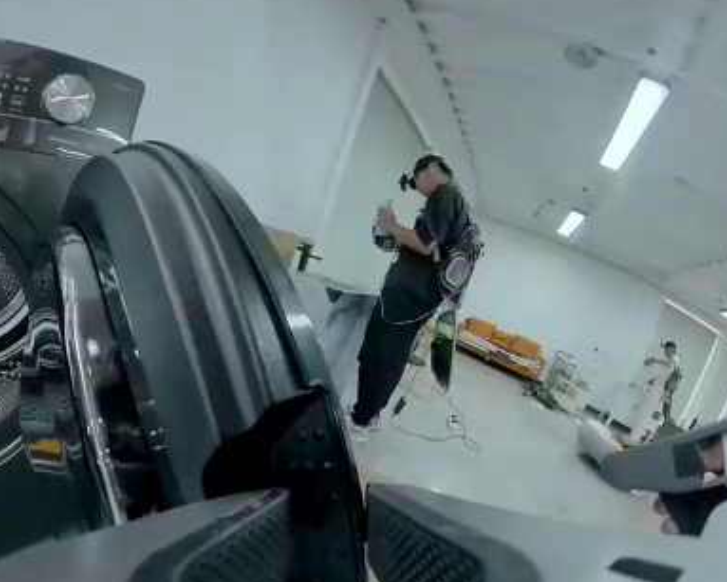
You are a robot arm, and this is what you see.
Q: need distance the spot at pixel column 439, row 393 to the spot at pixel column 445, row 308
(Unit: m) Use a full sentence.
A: In the real scene, the spot at pixel column 439, row 393 and the spot at pixel column 445, row 308 are separated by 1.63 meters, point to point.
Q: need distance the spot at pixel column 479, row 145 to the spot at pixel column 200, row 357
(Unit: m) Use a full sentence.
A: In the real scene, the spot at pixel column 479, row 145 and the spot at pixel column 200, row 357 are separated by 4.26 meters, point to point.
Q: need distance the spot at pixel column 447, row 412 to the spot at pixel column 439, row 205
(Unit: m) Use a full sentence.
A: In the real scene, the spot at pixel column 447, row 412 and the spot at pixel column 439, row 205 are separated by 1.82 meters, point to point.
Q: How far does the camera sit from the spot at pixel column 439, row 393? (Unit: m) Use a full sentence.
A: In this image, the depth of the spot at pixel column 439, row 393 is roughly 2.78 meters.
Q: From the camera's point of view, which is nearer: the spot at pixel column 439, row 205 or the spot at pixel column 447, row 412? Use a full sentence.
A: Checking the spot at pixel column 439, row 205 against the spot at pixel column 447, row 412, the one with less depth is the spot at pixel column 439, row 205.
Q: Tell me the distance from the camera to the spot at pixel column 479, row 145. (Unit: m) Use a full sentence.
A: Seen from the camera, the spot at pixel column 479, row 145 lies at a depth of 3.56 meters.
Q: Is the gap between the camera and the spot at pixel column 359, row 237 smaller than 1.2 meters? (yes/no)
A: no
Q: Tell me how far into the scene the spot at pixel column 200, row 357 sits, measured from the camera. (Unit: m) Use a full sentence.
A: The scene depth at the spot at pixel column 200, row 357 is 0.09 meters.
